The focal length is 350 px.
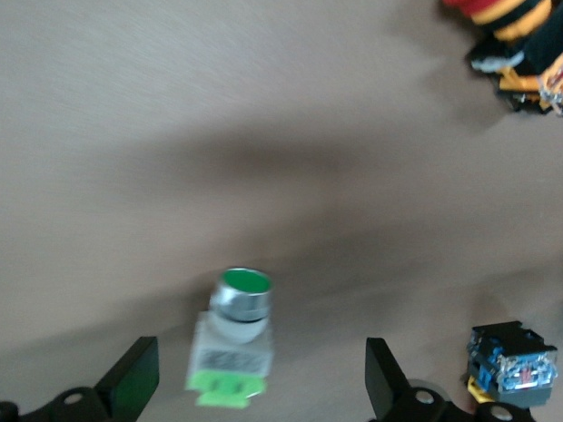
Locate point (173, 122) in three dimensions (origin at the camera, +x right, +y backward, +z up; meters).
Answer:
(-0.048, -0.158, 0.040)

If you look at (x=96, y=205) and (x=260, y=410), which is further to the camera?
(x=260, y=410)

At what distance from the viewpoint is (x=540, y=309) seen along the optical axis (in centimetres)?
22.5

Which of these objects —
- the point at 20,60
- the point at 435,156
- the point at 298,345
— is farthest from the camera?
the point at 298,345

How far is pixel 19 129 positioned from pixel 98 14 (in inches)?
2.33

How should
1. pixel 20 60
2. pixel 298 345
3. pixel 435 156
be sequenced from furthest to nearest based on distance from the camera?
pixel 298 345
pixel 435 156
pixel 20 60

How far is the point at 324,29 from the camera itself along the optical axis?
15.3 centimetres

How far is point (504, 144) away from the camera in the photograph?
0.602 ft

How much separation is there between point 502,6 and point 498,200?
10.1 centimetres

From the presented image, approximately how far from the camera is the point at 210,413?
0.702ft

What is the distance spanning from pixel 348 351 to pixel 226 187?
12.6 cm

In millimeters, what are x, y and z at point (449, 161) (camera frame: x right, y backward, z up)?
(87, -182, 26)

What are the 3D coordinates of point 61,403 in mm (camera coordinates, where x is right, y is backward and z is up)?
(-63, -101, -55)

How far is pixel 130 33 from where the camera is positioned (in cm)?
14.4

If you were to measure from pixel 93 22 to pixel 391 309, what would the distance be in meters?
0.21

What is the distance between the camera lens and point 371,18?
0.15 metres

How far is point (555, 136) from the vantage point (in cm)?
18.6

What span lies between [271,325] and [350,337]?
0.162ft

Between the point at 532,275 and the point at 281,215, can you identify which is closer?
the point at 281,215

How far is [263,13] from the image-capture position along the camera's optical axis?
5.82 inches

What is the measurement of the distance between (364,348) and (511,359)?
8.0cm

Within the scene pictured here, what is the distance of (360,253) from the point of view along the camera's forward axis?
193 mm
